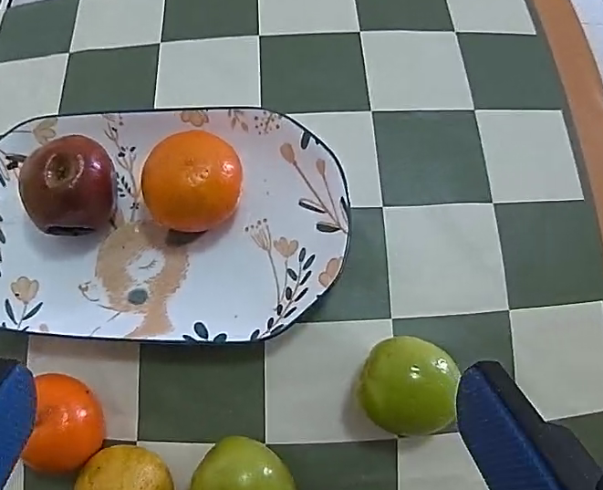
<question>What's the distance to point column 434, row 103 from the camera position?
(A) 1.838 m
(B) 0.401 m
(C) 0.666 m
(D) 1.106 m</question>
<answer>(B)</answer>
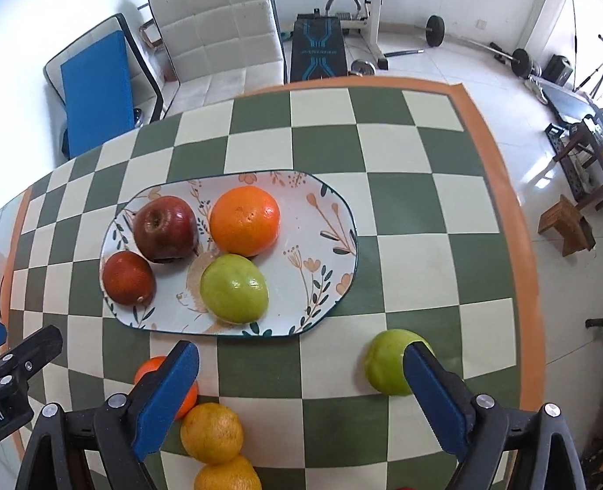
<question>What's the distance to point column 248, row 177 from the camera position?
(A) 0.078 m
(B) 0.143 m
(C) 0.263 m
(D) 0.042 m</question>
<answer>(C)</answer>
